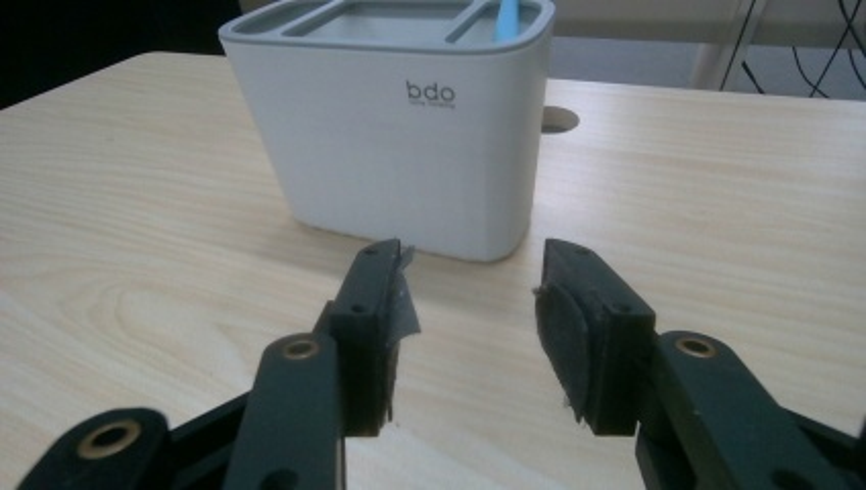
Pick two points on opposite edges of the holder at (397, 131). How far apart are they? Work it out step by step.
Actual span ≈ 14.1 cm
Edge pixels: (260, 130), (542, 130)
Span in pixels = 542 - 260 = 282 px
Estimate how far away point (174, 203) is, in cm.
30.6
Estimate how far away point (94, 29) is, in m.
1.11
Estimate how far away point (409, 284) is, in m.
0.22
